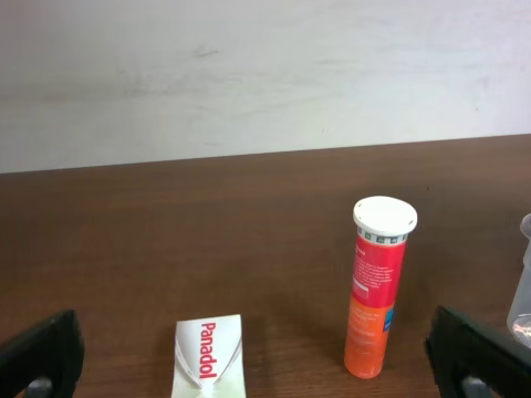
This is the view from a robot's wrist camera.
closer to TCP (the Panadol box located at (207, 353)/the white cap located at (385, 215))	The white cap.
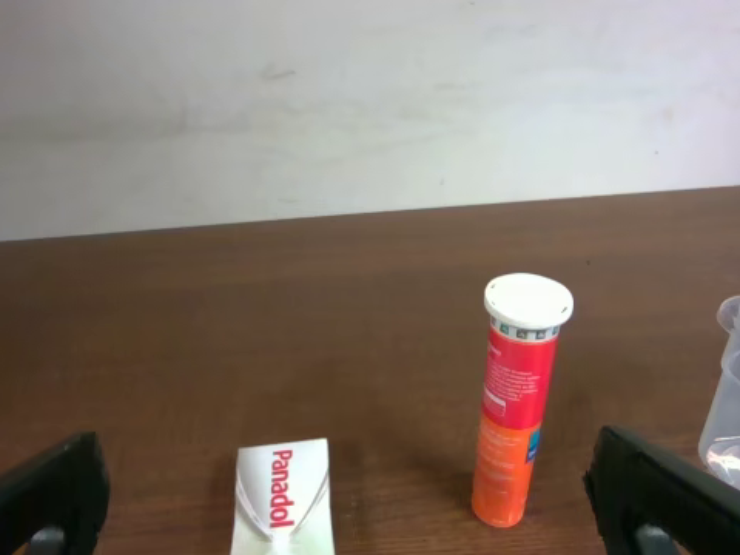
closer to TCP (the tube located at (520, 403)/the box located at (282, 497))	The tube.
